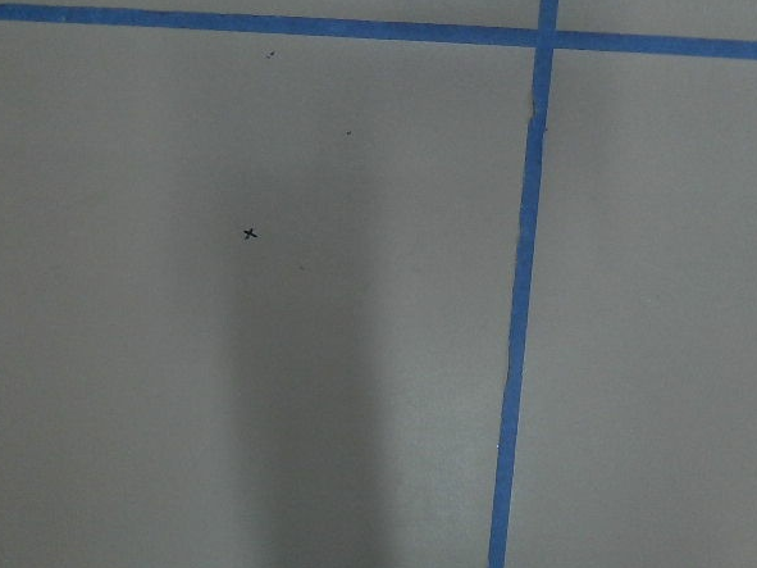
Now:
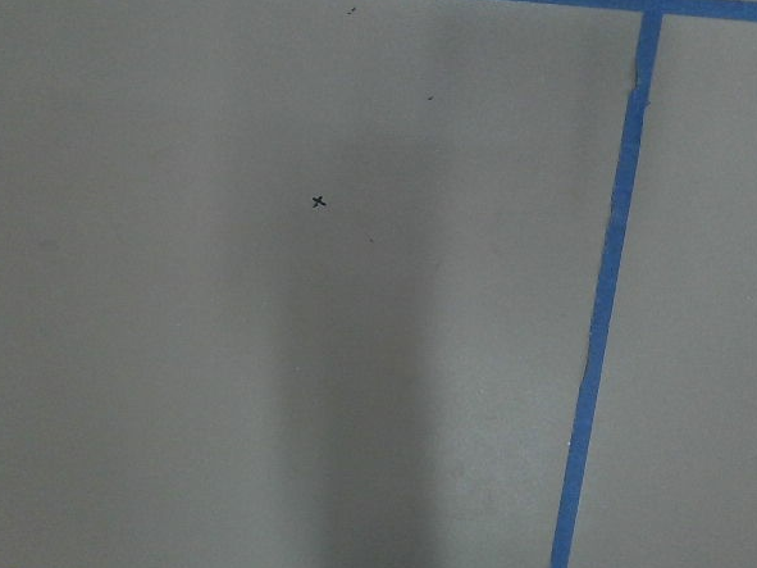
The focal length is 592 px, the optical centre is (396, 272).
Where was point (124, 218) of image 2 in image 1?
[63, 259]
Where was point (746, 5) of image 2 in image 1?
[625, 38]
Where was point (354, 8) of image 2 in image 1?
[272, 52]
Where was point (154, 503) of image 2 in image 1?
[106, 534]
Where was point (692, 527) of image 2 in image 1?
[615, 516]
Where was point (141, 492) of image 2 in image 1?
[93, 525]
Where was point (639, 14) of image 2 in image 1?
[532, 49]
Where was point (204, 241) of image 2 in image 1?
[142, 277]
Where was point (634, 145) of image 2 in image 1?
[536, 168]
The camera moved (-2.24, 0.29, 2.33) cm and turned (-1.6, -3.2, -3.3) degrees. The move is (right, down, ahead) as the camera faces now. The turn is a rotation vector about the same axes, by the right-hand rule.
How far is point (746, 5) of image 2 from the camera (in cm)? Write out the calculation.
In image 1: (625, 38)
Lens distortion: small
With the camera's turn undone = (625, 38) rotated by (1.6, 3.2, 3.3) degrees = (681, 28)
Parallax in x = 681 − 746 = -65 px
Pixels from centre = 681 − 396 = 285 px
Depth = (focal length × move right − pixels from centre × move ahead) ÷ parallax = (592 × (-2.24) − 285 × 2.33) ÷ (-65) = (-1326.08 − 664.05) ÷ (-65) = -1990.13 ÷ (-65) = 30.6 cm
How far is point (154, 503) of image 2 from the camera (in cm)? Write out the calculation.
In image 1: (106, 534)
Lens distortion: small
With the camera's turn undone = (106, 534) rotated by (1.6, 3.2, 3.3) degrees = (135, 493)
Parallax in x = 135 − 154 = -19 px
Pixels from centre = 135 − 396 = -261 px
Depth = (focal length × move right − pixels from centre × move ahead) ÷ parallax = (592 × (-2.24) − (-261) × 2.33) ÷ (-19) = (-1326.08 − (-608.13)) ÷ (-19) = -717.95 ÷ (-19) = 37.8 cm
